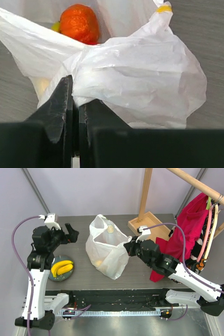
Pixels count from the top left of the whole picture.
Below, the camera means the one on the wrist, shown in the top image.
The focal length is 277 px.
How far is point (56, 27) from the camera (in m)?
0.465
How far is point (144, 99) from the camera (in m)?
0.124
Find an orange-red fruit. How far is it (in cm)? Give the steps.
Position in the image: (80, 23)
Endpoints: (61, 15), (99, 30)
Span in the image = sqrt((99 - 61)^2 + (30 - 15)^2) = 41 px
Actual span: about 6.9 cm
Depth = focal length * actual span / span in the image = 277 * 6.9 / 41 = 46.6 cm
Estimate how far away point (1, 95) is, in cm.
53.6
